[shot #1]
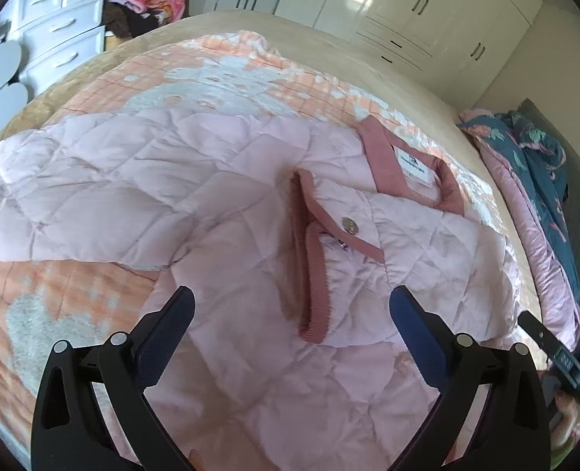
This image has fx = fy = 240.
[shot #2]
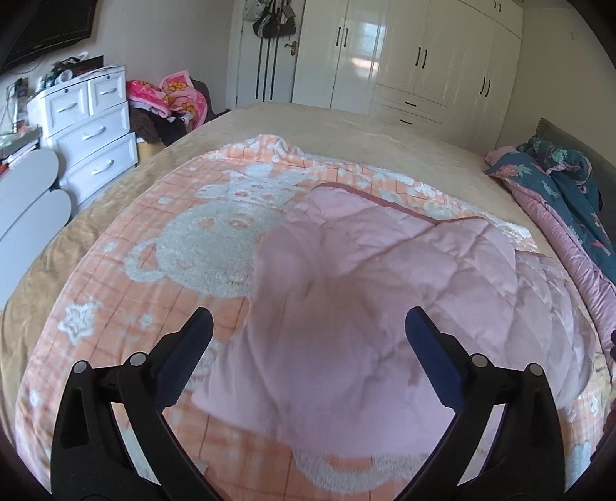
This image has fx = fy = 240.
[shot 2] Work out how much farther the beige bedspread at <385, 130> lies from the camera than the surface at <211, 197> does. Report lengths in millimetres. The beige bedspread at <385, 130> sits 697 mm further back.
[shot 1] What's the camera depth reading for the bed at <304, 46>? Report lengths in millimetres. About 650 mm.
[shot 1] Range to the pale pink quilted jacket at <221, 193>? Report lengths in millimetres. Depth: 184 mm.
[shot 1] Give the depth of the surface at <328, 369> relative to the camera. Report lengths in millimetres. It's roughly 151 mm from the lens.
